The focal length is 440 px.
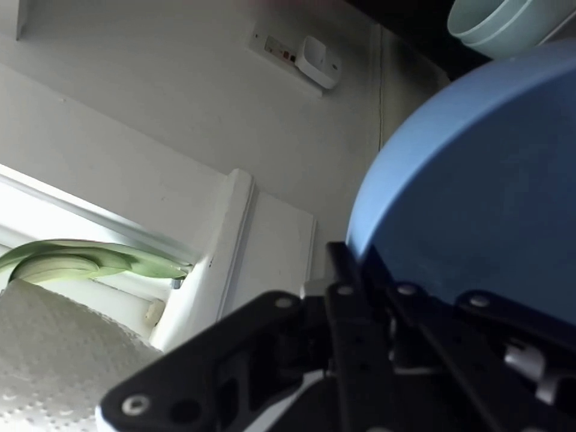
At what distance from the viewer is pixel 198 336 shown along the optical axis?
10.4 centimetres

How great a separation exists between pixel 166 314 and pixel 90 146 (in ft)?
0.491

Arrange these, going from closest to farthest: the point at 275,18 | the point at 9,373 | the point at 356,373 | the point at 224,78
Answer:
the point at 356,373, the point at 9,373, the point at 224,78, the point at 275,18

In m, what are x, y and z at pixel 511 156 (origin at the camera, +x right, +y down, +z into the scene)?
(0.087, -0.023, 0.175)

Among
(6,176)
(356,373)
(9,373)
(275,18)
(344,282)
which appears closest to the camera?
(356,373)

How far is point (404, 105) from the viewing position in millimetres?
614

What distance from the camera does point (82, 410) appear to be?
24.1cm

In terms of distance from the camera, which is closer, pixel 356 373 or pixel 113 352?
pixel 356 373

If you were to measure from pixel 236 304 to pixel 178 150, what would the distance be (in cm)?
16.0

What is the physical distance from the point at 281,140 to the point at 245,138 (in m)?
0.045

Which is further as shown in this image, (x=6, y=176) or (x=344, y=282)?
(x=6, y=176)

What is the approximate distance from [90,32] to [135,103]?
8.9 cm

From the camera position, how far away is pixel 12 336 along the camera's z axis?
0.234 meters

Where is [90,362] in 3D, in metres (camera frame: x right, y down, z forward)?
(-0.114, 0.085, 0.251)

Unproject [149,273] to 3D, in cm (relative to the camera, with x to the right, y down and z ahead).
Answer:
(-11.3, 4.6, 35.2)

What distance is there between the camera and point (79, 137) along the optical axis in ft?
1.123

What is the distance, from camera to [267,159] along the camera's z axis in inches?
18.17

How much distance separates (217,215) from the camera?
0.367m

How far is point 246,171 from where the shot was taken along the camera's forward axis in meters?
0.439

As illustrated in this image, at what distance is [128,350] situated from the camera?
10.69 inches

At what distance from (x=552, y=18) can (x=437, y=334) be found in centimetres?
37.6

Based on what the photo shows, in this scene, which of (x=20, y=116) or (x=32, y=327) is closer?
(x=32, y=327)

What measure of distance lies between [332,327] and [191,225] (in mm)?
267
